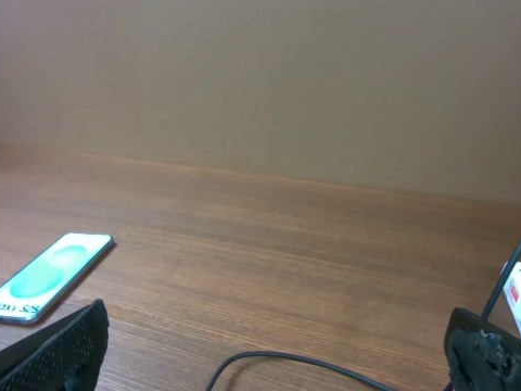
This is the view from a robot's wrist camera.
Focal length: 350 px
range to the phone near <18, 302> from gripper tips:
14.3 in
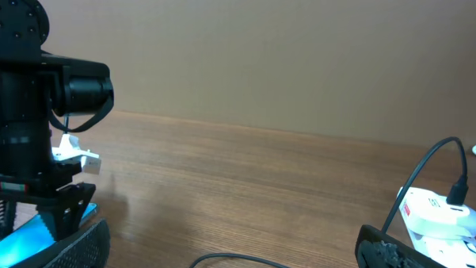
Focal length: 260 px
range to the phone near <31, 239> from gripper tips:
11.6 in
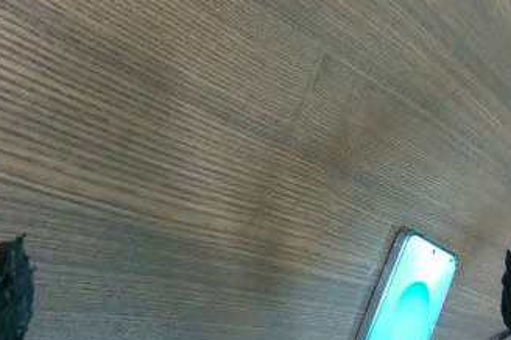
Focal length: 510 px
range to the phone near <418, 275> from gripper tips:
9.8 in
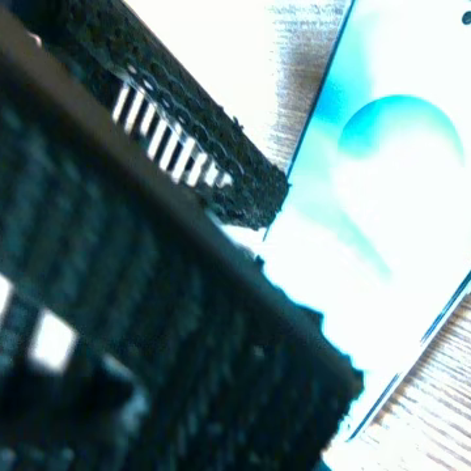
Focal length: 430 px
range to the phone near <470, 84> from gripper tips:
3.6 in
